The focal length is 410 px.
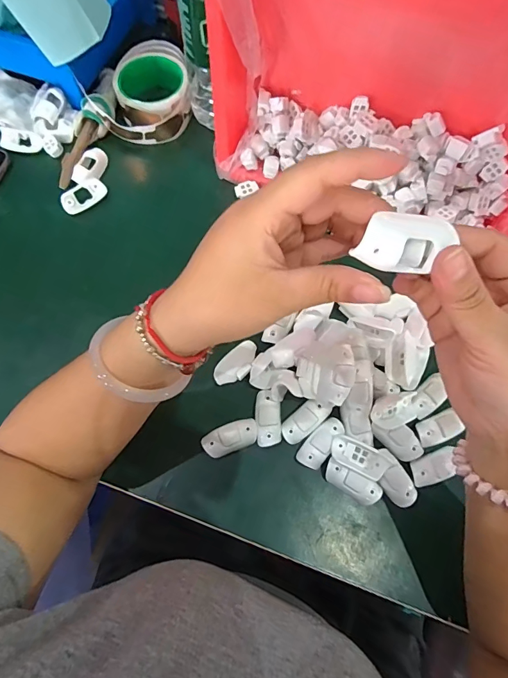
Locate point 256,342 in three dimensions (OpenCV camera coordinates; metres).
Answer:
(0.002, 0.004, 0.420)

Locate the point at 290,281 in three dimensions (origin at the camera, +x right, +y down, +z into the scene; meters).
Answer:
(0.018, -0.028, 0.203)

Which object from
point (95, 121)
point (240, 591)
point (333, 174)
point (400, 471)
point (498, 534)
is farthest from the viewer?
point (95, 121)

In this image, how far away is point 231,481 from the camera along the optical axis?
0.391 meters

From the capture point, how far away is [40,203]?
497 mm

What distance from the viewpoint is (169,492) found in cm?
38.2

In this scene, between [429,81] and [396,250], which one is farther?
[429,81]

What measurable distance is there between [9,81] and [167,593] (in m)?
0.632

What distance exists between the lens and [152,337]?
0.226 m

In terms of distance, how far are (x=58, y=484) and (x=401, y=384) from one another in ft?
1.017

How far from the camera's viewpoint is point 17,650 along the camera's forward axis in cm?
19.9

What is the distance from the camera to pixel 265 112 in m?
0.468

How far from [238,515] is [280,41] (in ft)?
1.536

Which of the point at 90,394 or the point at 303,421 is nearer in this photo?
the point at 90,394

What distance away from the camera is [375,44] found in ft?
1.243

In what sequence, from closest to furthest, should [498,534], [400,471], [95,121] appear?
[498,534]
[400,471]
[95,121]

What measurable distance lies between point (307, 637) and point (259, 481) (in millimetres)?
142

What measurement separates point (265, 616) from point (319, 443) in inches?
5.73

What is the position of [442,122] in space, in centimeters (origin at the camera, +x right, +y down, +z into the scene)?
(19.1, -22.0, 41.5)

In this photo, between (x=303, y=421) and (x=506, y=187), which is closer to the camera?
(x=303, y=421)

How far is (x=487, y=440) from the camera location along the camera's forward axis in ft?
0.734

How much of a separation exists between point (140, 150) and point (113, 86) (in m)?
0.077

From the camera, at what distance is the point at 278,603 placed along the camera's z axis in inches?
11.33
